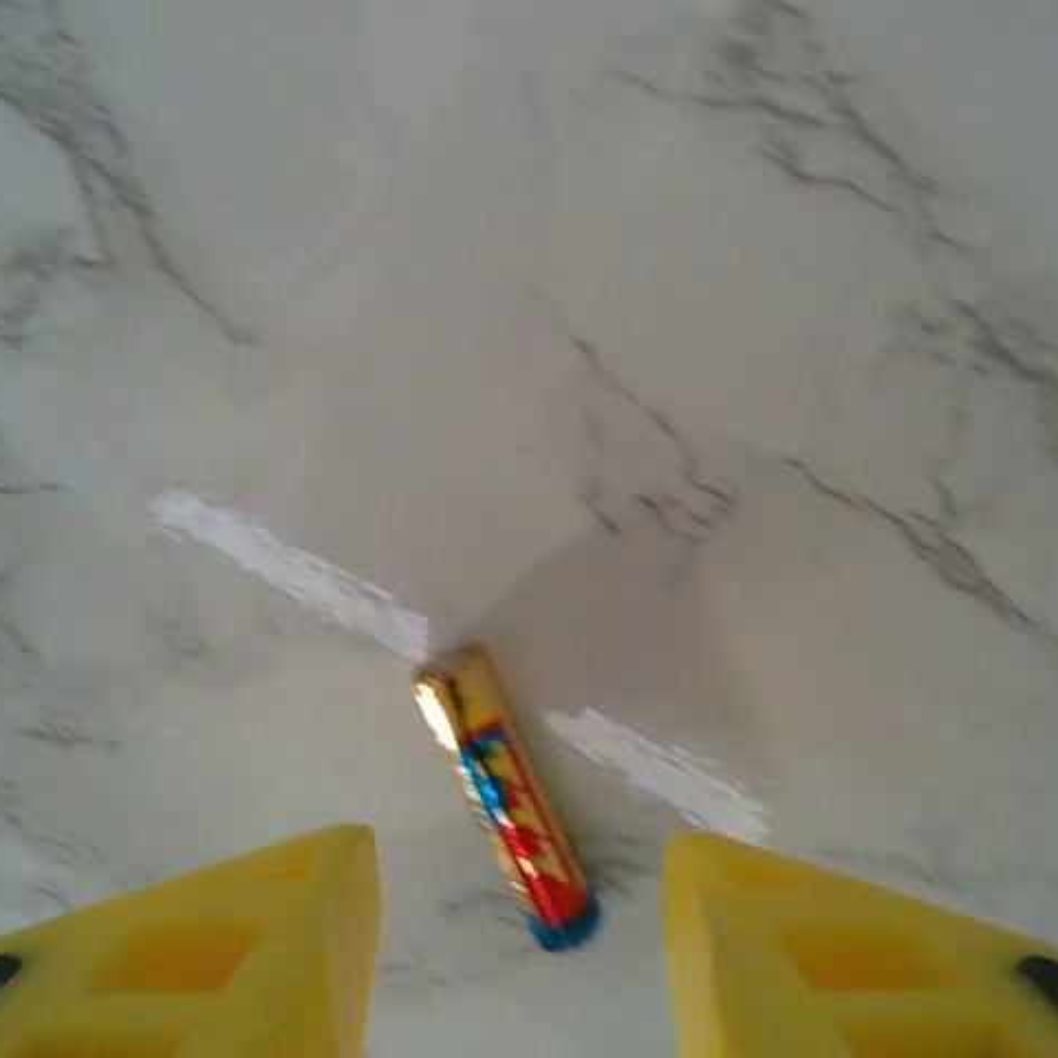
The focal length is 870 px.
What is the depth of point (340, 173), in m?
0.101
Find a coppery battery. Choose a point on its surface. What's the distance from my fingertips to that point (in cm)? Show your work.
Where the fingertips would meet: at (521, 871), depth ≈ 9.3 cm
Coppery battery: at (510, 799), depth ≈ 11.0 cm
Forward = object depth − fingertip depth = 11.0 − 9.3 = 1.7 cm
Right of the fingertips ≈ -0.1 cm
Down from the fingertips ≈ -0.3 cm
Straight-line distance = √(forward² + right² + down²) = √(1.7² + (-0.1)² + (-0.3)²) = 1.7 cm
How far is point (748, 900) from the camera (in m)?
0.073
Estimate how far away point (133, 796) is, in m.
0.134
